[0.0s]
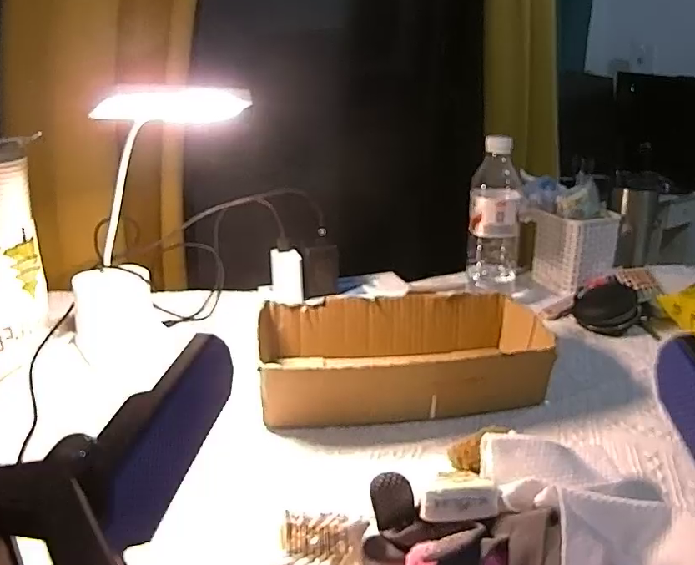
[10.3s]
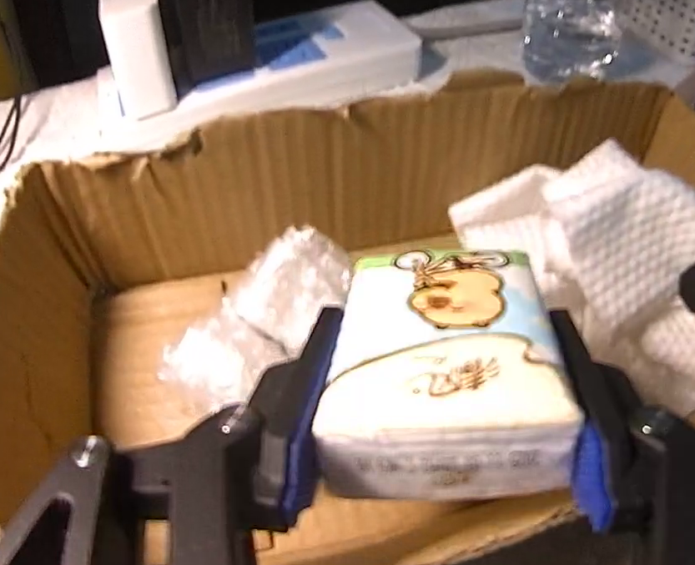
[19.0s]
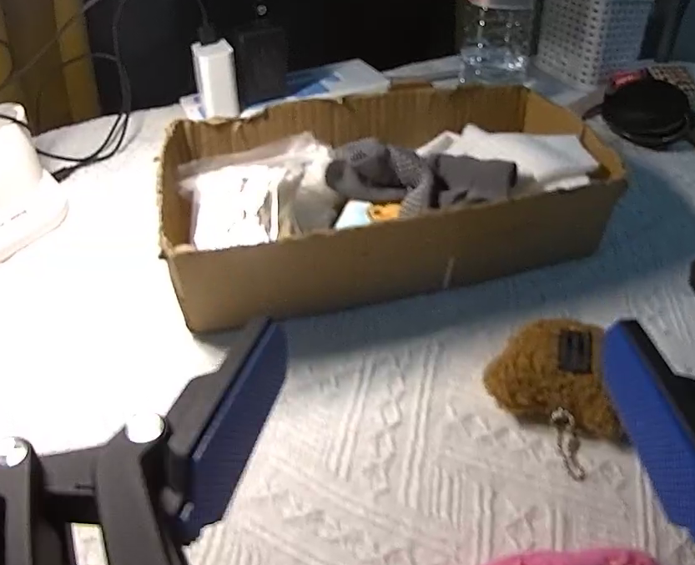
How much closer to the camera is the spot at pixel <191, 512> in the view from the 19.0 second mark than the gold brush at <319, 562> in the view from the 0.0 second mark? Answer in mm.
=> 186
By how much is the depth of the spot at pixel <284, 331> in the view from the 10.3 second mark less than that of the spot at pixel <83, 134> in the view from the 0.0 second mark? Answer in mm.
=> 435
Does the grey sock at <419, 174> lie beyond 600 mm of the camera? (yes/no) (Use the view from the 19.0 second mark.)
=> no
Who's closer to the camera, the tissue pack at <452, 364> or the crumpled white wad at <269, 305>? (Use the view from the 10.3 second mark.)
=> tissue pack
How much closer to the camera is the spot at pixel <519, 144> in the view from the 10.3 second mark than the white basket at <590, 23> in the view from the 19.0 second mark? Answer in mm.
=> 252
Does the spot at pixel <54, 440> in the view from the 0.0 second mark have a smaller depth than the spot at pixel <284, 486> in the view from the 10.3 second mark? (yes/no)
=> no
